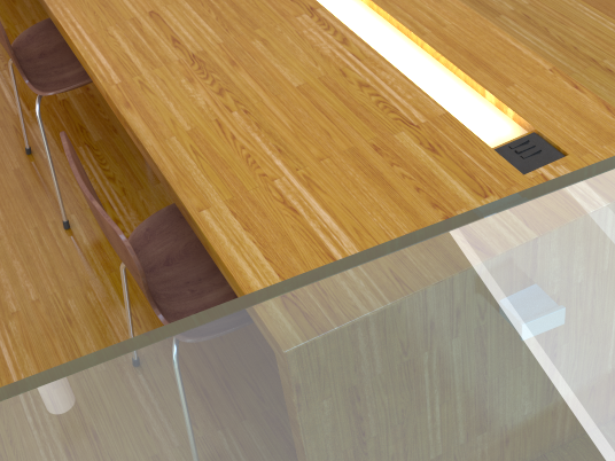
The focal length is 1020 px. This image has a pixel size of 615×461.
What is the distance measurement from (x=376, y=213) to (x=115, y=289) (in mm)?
1032

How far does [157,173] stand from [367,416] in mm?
638

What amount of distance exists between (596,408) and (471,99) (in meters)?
0.61

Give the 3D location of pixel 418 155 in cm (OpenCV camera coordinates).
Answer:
(20, -13, 183)

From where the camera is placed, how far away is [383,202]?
5.74ft

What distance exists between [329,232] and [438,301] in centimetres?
27

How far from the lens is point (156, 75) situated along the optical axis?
2142 mm

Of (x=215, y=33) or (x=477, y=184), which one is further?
(x=215, y=33)

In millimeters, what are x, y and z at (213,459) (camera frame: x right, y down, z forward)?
(-142, 347, 1538)

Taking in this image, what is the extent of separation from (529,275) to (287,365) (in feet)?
1.29

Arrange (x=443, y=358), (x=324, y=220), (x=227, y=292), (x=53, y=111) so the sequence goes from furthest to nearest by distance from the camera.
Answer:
(x=53, y=111)
(x=227, y=292)
(x=324, y=220)
(x=443, y=358)

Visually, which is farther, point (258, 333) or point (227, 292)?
point (227, 292)

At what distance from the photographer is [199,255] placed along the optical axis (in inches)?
80.9

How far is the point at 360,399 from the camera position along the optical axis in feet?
5.21

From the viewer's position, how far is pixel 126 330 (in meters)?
2.44

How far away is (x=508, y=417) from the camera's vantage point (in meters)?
1.78

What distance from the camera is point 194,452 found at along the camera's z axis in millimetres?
1511

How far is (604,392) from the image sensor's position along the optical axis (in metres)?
1.84

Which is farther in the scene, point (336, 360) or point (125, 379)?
point (336, 360)

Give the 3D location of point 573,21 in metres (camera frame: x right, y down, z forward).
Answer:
(0.67, -0.53, 2.66)

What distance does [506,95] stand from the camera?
1931mm

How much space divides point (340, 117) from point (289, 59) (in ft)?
0.81

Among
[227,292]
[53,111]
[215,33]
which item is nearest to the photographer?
[227,292]
